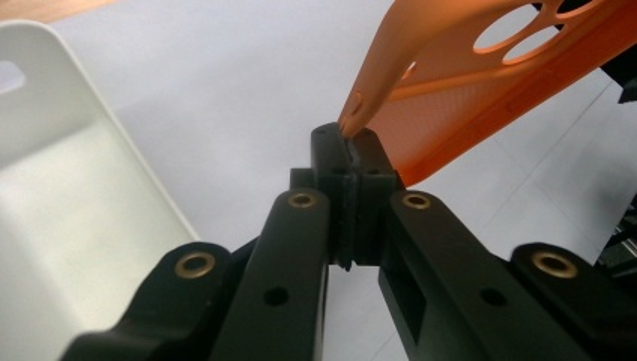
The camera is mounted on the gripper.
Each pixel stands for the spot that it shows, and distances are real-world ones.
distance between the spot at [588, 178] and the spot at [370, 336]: 32.9 centimetres
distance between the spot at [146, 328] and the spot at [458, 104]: 14.6 centimetres
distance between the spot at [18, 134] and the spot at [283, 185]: 19.2 centimetres
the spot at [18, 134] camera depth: 22.8 centimetres
